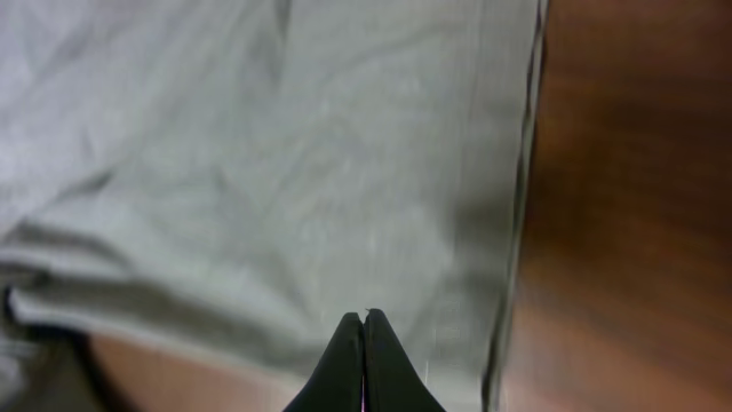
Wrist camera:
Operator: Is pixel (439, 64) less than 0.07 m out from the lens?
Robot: No
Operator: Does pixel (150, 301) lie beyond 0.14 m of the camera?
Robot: Yes
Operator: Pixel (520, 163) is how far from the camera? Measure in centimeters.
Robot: Somewhere near 12.4 cm.
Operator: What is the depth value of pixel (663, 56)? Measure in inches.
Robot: 4.3 in.
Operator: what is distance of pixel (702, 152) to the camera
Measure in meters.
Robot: Somewhere near 0.106 m.
